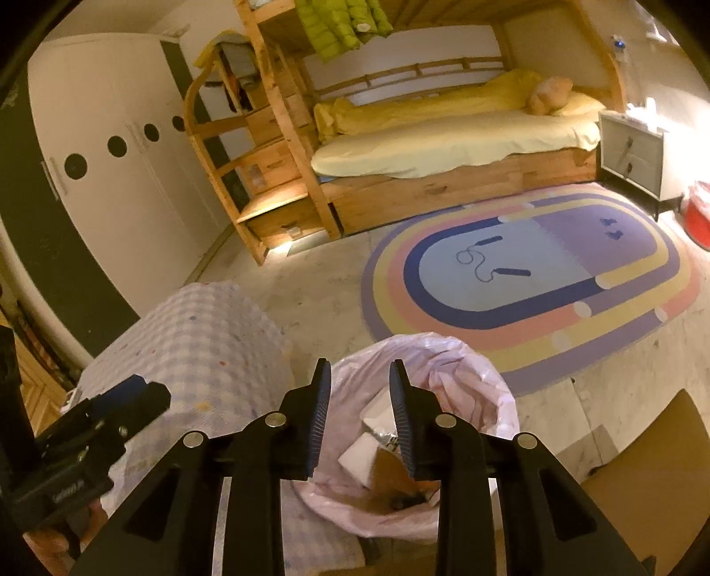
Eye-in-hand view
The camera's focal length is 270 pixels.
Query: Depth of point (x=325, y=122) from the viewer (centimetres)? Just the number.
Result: 154.3
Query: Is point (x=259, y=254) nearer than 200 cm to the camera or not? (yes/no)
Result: yes
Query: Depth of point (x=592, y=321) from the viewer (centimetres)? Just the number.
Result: 53.4
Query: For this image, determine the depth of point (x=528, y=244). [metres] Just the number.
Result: 0.825
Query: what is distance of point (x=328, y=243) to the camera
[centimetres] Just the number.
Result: 130.7
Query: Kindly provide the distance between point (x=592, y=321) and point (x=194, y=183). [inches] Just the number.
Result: 96.3
